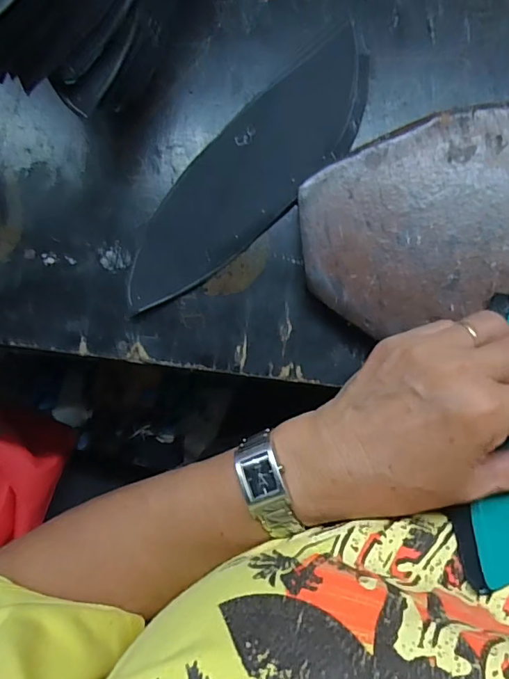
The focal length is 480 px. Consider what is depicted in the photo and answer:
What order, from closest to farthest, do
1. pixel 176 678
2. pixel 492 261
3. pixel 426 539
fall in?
pixel 176 678 < pixel 426 539 < pixel 492 261

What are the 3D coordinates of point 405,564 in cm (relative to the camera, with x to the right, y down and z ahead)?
(7.0, 10.4, 22.0)

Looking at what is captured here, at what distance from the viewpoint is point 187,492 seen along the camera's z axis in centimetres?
25.4

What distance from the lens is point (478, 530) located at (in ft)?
0.78

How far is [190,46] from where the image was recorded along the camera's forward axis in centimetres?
31.4

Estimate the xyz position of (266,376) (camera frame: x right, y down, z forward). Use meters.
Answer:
(0.008, 0.023, 0.299)

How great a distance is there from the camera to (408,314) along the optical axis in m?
0.27

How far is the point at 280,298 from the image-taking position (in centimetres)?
30.0

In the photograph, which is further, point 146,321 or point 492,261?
point 146,321

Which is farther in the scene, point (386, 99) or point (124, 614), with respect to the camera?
point (386, 99)

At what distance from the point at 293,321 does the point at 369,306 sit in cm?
4.9

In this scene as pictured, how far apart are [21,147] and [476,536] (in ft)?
1.19

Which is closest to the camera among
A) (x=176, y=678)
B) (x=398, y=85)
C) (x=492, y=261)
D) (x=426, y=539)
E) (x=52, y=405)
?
(x=176, y=678)

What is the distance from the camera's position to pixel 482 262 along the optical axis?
27.3 centimetres

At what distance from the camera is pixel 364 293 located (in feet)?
0.91

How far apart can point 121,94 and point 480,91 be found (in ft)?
0.75

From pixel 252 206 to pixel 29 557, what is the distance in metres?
0.24

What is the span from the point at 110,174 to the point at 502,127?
24.2 centimetres

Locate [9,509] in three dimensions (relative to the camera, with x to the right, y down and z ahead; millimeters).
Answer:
(-252, 175, 490)

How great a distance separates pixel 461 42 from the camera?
300 millimetres

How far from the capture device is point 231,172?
1.002ft

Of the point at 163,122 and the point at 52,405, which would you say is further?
the point at 52,405

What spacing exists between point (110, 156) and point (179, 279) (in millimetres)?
96
